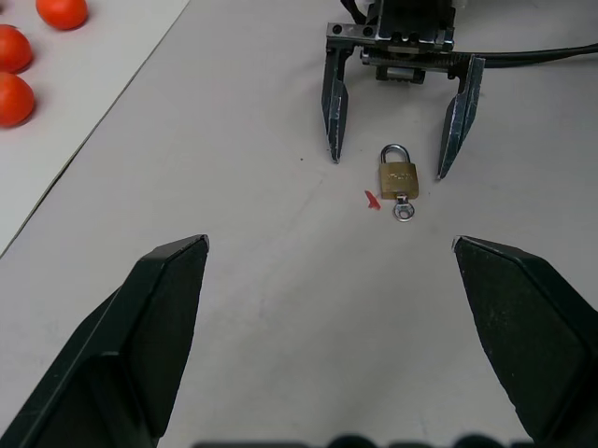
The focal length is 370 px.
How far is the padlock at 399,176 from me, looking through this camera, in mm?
229 mm
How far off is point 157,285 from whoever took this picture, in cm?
6.9 cm
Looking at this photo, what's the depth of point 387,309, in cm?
19.0 cm
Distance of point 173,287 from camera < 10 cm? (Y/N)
Y
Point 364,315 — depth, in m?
0.191 m
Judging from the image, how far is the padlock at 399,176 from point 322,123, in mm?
69 mm
